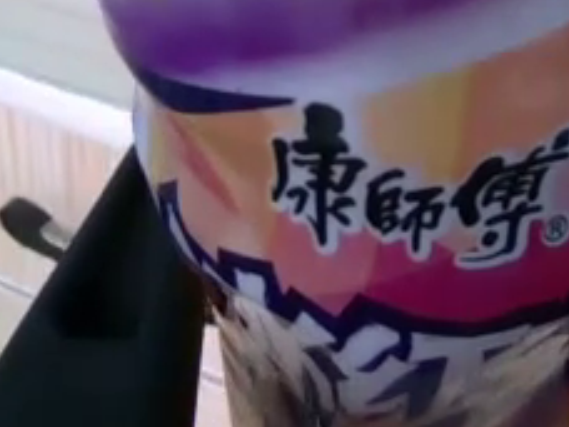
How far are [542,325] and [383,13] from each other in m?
0.039

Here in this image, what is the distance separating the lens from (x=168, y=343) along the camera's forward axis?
0.087 meters

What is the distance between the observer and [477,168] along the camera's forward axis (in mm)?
69

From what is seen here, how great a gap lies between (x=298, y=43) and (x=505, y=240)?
26mm

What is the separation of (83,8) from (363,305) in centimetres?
35.7

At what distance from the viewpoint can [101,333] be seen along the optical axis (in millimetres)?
90

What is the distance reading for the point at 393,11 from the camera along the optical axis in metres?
0.060

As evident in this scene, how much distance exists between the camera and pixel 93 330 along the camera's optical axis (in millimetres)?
90

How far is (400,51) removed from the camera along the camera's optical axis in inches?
2.45

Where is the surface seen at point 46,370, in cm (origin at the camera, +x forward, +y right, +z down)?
(8.3, -2.3, 1.5)

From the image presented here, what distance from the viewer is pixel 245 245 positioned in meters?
0.080

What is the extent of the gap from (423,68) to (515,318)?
3.0cm

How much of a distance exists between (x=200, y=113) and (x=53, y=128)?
12.17 inches

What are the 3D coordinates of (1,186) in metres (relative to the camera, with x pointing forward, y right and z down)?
(0.409, -0.135, -0.014)

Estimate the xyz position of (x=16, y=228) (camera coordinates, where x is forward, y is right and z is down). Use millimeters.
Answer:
(409, -127, 6)

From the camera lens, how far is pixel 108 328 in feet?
0.298

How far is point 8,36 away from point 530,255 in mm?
353

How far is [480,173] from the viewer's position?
69mm
